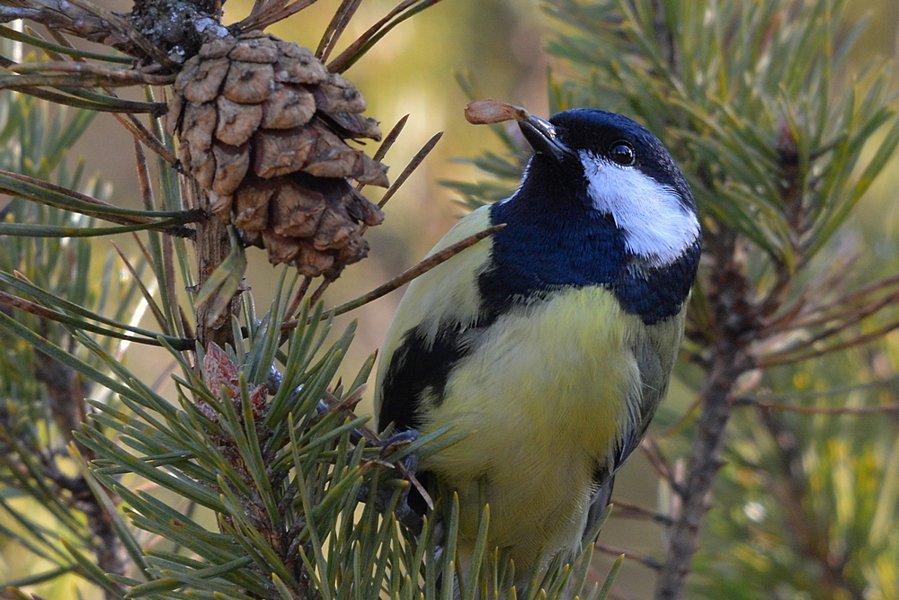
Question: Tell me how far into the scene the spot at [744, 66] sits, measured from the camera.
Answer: 32.9 centimeters

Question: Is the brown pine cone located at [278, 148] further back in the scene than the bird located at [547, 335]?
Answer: No

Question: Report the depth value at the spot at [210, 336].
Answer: 22.6 centimeters

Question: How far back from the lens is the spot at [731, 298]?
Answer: 32.3 centimeters

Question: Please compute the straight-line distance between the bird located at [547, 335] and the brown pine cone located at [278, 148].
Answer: 9.9 centimeters

